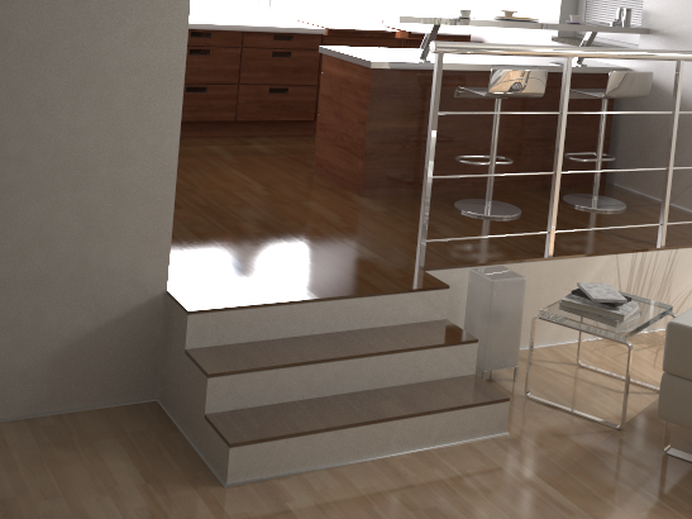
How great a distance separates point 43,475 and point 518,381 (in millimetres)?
2139

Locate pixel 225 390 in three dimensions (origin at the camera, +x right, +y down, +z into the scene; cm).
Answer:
(-44, 47, 435)

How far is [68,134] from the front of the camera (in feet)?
14.1

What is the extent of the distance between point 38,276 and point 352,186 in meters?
2.51

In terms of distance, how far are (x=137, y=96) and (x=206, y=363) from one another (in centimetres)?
105

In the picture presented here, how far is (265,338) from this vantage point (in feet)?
15.3

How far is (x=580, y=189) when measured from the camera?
23.5 feet

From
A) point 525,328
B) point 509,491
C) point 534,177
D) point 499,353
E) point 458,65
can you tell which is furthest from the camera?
point 534,177

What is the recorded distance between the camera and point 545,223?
20.4 feet

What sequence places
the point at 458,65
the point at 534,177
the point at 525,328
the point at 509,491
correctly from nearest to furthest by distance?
the point at 509,491
the point at 525,328
the point at 458,65
the point at 534,177

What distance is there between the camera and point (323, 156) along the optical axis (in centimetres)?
687

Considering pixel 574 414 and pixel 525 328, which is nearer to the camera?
pixel 574 414

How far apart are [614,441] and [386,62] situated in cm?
254

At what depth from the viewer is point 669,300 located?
606 centimetres

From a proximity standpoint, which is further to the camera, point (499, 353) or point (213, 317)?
point (499, 353)

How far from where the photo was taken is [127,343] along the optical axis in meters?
4.66

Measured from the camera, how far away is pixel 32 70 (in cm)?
414

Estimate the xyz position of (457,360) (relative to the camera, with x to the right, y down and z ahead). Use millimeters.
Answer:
(468, 407, 4831)

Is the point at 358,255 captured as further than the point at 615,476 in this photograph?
Yes

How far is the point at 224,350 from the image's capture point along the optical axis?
14.9ft

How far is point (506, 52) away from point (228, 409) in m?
2.04

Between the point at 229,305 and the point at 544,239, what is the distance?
6.63 ft

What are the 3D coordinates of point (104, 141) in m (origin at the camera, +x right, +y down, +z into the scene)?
(-0.94, -0.46, 4.35)
